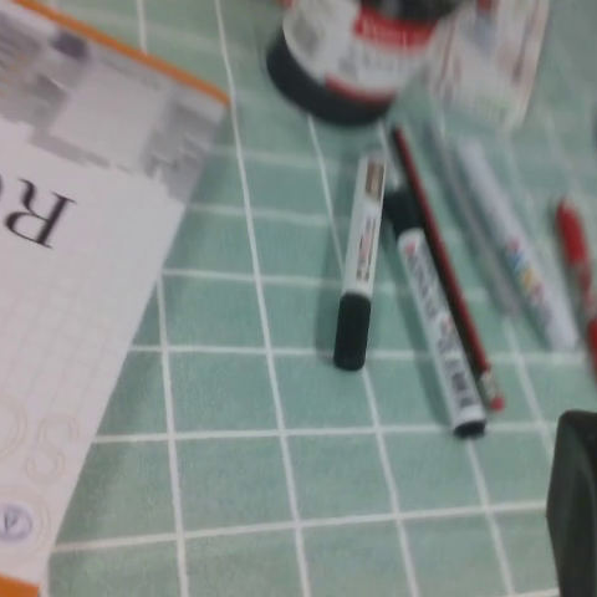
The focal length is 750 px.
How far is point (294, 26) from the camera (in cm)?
42.5
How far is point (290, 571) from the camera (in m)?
0.297
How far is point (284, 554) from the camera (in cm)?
30.0
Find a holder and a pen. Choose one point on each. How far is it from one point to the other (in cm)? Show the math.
Holder: at (347, 51), depth ≈ 41.1 cm
Pen: at (357, 255), depth ≈ 39.1 cm
Difference across the image ≈ 11.2 cm
Depth difference = 41.1 − 39.1 = 2.0 cm
Total distance = √(difference across the image² + depth difference²) = √(11.2² + 2.0²) = 11.4 cm
